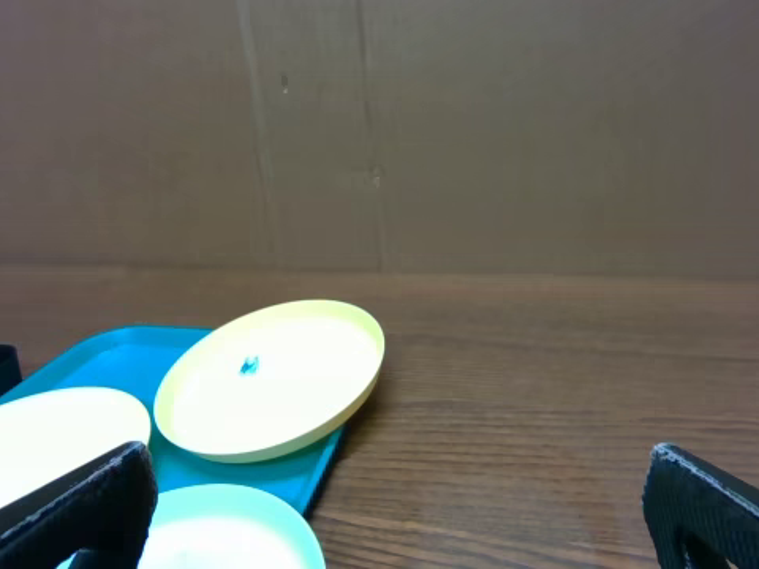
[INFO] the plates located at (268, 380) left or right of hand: Left
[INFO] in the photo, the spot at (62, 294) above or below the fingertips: Above
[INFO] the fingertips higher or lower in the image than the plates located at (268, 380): Lower
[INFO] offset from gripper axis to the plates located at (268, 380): Left: 11 cm, down: 18 cm
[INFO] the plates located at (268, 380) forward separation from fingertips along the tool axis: 29 cm
